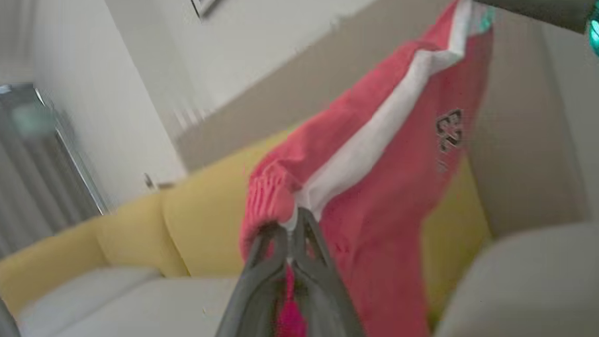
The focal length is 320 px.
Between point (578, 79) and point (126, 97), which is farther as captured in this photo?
point (126, 97)

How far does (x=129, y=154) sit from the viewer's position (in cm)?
208.9

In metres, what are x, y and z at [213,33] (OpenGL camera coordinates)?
(-0.419, 0.654, -1.598)

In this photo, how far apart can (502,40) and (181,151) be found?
1.45 metres

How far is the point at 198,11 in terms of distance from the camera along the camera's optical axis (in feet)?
5.18

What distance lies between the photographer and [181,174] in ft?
5.70

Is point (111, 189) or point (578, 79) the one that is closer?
point (578, 79)

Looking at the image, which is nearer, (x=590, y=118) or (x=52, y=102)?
(x=590, y=118)

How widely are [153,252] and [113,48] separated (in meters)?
1.11

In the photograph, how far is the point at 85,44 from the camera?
6.328 feet

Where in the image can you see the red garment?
(386, 204)

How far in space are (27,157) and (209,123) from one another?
241.2 centimetres

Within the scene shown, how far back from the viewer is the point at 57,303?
151.1cm

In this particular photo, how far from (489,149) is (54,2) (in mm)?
2562

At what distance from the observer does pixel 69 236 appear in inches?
84.62

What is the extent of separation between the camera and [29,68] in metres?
2.88

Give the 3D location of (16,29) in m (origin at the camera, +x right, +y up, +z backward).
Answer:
(-2.281, 1.131, -2.516)

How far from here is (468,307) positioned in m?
0.43
